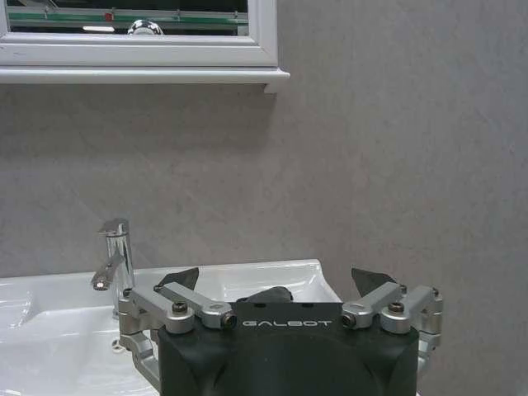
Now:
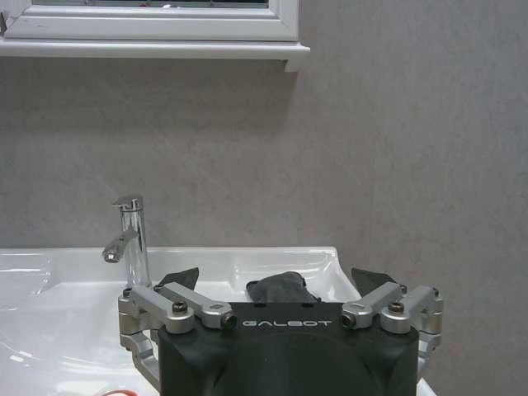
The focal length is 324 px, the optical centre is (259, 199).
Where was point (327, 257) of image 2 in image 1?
[311, 270]
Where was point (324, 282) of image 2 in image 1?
[310, 295]
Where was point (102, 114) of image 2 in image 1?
[82, 138]
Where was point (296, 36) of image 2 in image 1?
[276, 62]
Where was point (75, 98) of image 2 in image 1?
[53, 123]
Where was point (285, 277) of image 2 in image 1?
[273, 292]
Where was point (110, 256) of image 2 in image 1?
[100, 284]
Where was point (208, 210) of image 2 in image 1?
[193, 230]
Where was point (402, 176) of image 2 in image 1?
[378, 188]
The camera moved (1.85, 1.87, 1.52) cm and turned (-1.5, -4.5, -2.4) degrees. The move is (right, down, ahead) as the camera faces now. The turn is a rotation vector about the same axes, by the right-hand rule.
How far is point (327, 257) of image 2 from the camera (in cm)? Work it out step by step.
In image 1: (311, 270)
Lens distortion: small
Without the rotation = (311, 270) rotated by (1.5, 4.5, 2.4) degrees = (334, 265)
Disparity in y = 265 - 257 = 8 px, too small to triangulate
Estimated depth ~ 63.8 cm
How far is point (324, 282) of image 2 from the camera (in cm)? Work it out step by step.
In image 1: (310, 295)
Lens distortion: small
Without the rotation = (310, 295) rotated by (1.5, 4.5, 2.4) degrees = (332, 290)
Disparity in x = 332 - 324 = 8 px, too small to triangulate
Estimated depth ~ 60.1 cm
